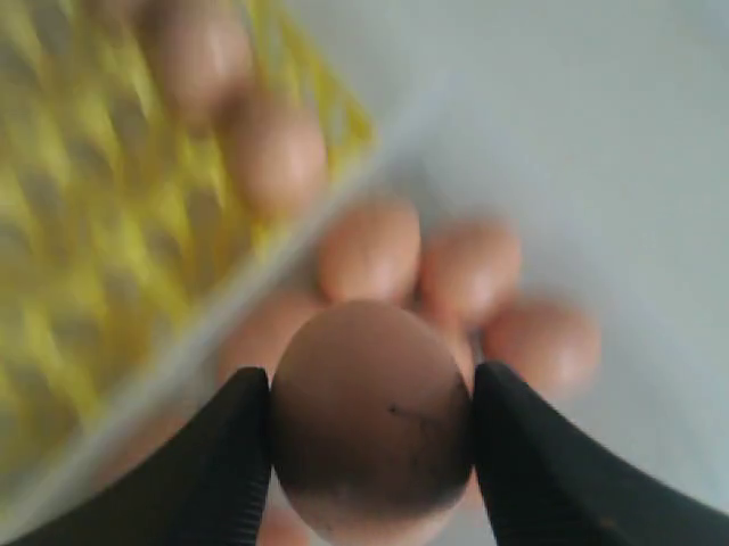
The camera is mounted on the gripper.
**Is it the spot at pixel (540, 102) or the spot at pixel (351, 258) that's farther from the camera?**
spot at pixel (540, 102)

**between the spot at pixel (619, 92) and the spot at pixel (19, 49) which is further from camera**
spot at pixel (619, 92)

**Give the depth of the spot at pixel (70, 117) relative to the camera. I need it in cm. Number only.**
22.9

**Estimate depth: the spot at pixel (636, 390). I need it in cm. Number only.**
31.1

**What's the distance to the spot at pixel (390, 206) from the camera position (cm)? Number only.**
25.5

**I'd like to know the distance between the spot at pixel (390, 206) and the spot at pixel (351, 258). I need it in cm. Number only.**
3.0

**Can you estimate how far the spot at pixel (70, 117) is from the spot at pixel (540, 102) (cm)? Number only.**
24.8

